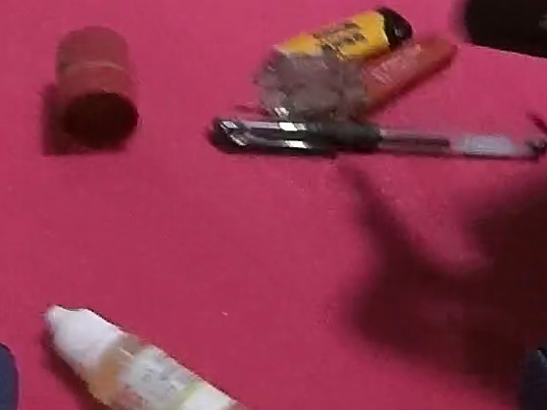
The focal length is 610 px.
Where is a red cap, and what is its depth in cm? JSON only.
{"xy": [96, 86], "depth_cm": 19.6}
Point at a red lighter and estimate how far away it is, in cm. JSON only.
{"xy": [407, 69], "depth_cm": 26.4}
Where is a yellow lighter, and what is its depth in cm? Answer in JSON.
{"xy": [344, 35], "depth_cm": 27.1}
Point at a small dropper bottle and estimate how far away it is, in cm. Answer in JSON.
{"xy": [151, 387], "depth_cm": 13.9}
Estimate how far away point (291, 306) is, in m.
0.185
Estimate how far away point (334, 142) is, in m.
0.232
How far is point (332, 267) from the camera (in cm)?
19.8
